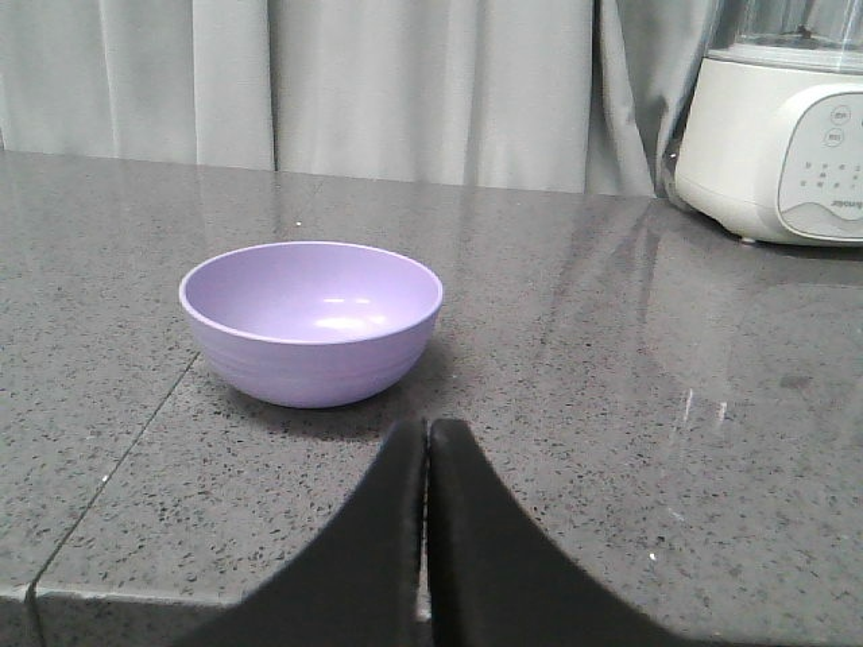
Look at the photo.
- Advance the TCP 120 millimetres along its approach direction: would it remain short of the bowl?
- Yes.
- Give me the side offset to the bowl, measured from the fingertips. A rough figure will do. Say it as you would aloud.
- Seventy-one millimetres left.
